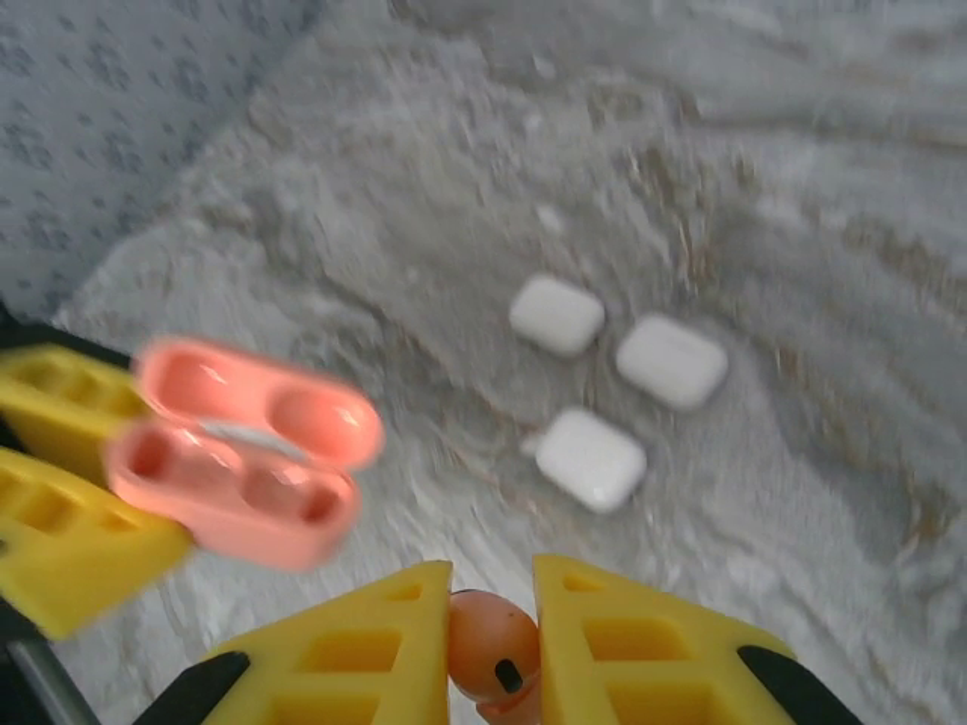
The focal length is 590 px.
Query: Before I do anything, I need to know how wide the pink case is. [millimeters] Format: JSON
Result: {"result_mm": 56}
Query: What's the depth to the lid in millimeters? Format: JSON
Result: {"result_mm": 147}
